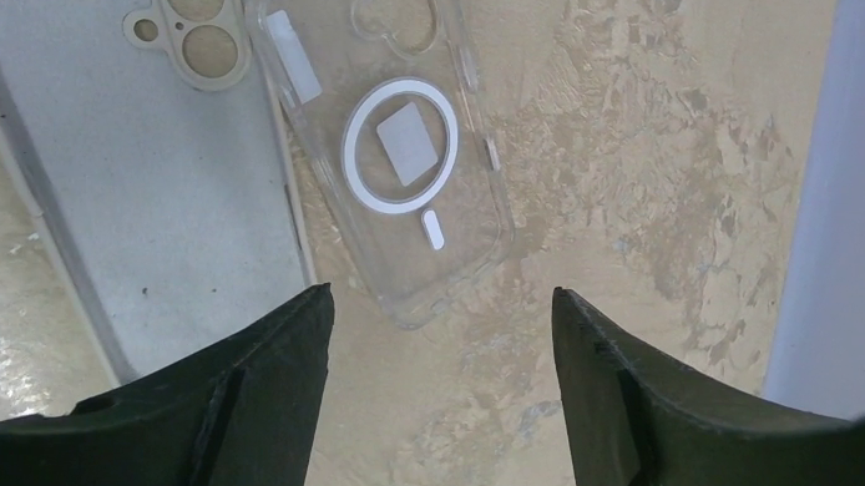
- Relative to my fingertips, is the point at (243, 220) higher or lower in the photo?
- higher
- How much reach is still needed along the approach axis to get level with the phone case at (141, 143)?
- about 0.048 meters
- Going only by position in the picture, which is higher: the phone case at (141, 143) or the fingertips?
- the phone case at (141, 143)
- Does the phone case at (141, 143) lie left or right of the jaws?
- left
